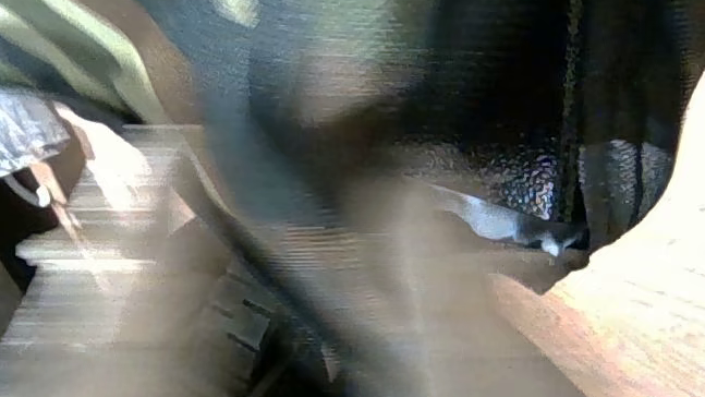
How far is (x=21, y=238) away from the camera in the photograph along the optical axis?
854 millimetres

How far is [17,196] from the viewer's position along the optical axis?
2.746 feet

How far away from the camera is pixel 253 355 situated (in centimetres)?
46.5

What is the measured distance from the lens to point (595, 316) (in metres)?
0.43

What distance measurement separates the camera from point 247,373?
18.16 inches

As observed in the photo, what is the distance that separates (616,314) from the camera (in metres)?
0.42

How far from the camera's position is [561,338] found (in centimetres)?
45.6
